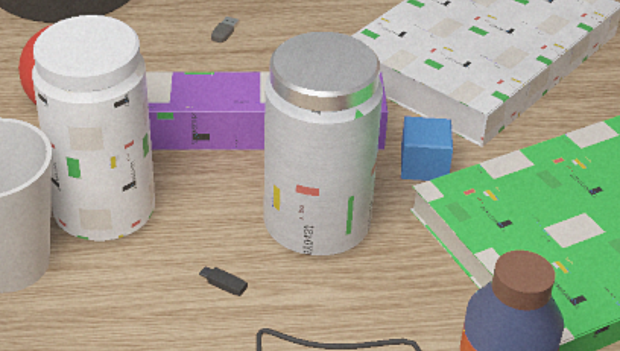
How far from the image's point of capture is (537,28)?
0.91 metres

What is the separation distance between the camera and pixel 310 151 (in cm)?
68.7

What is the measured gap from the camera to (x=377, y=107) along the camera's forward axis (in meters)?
0.69

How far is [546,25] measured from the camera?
912mm

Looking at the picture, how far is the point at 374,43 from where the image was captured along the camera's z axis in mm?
886

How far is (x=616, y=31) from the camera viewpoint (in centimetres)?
95.5

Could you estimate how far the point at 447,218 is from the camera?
2.471ft

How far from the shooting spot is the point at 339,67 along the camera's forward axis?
68.1cm
